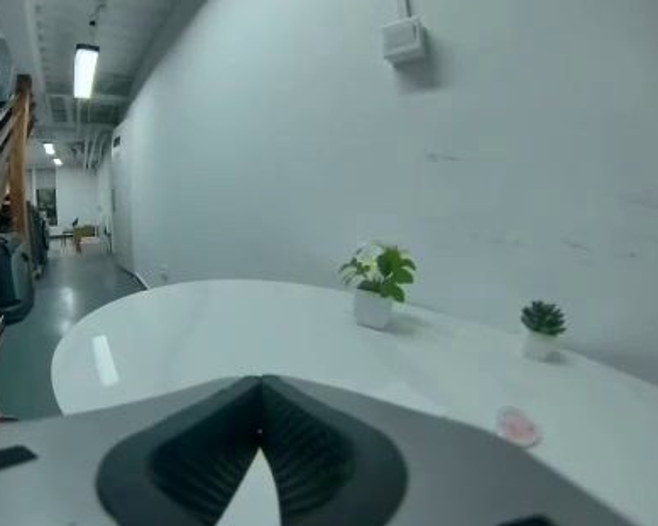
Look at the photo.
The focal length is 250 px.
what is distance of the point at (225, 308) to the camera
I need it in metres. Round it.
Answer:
Approximately 0.48 m.
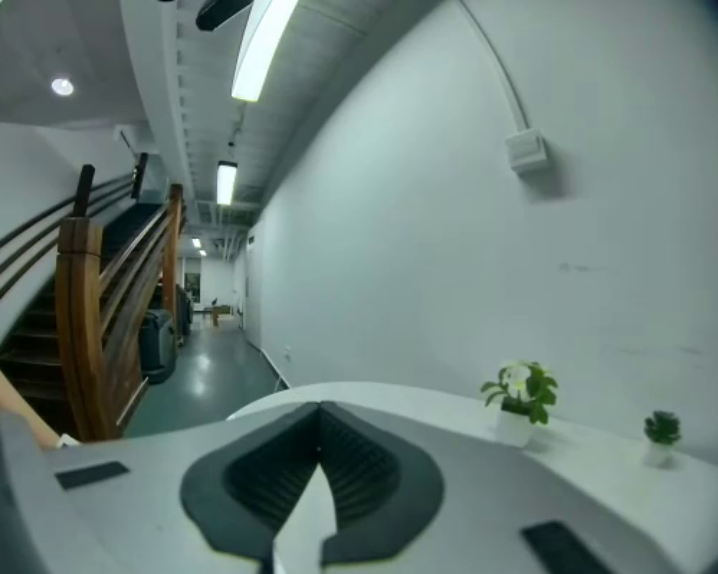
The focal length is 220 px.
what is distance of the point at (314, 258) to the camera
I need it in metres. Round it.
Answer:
Approximately 1.38 m.
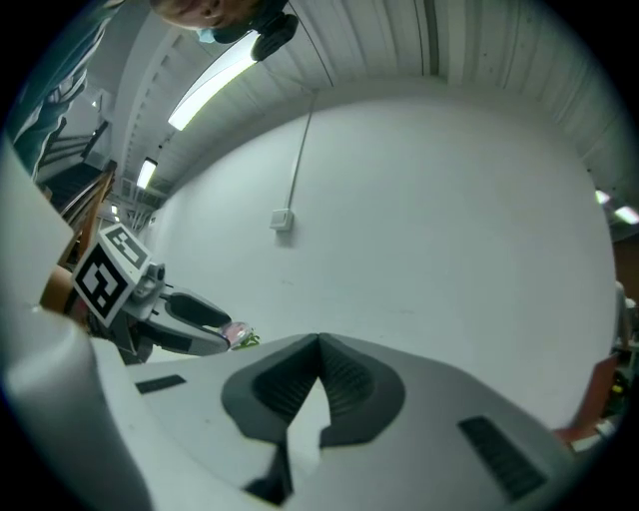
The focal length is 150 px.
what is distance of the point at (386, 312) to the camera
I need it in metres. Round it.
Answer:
Approximately 0.44 m.
